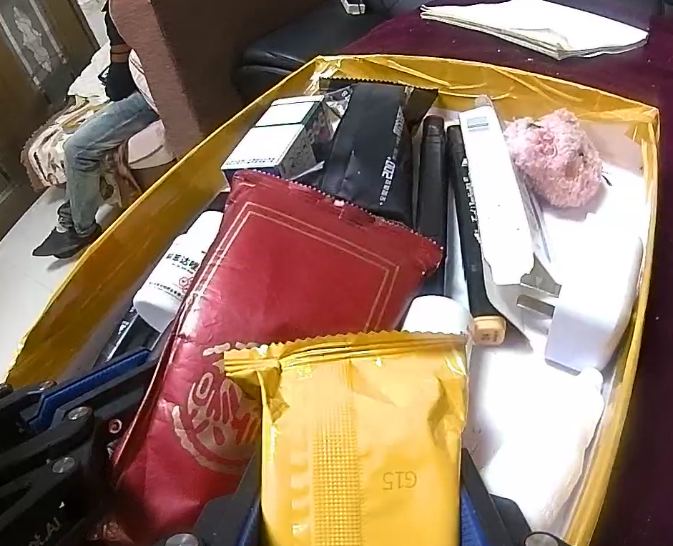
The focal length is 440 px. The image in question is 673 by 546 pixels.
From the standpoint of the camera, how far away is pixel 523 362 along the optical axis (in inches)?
5.98

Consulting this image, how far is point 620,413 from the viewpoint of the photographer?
9.2cm

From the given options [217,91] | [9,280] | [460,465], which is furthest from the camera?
[9,280]

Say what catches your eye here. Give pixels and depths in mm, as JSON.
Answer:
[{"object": "gold tray", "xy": [646, 281], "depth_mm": 116}]

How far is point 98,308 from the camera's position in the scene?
0.659ft

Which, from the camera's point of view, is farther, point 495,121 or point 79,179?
point 79,179

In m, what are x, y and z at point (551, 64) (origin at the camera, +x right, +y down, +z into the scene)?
(0.177, -0.187, 0.317)

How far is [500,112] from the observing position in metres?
0.248

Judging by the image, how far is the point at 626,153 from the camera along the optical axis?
20.4cm

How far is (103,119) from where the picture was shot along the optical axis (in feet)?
4.569

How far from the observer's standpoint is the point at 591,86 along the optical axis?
0.285 m

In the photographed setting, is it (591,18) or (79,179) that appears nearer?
(591,18)

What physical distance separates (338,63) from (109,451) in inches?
10.64

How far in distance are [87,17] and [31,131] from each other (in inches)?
33.36

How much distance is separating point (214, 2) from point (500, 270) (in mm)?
1272

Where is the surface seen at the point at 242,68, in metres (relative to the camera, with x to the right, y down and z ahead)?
(-0.283, -0.621, 1.211)

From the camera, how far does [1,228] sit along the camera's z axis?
218.4cm
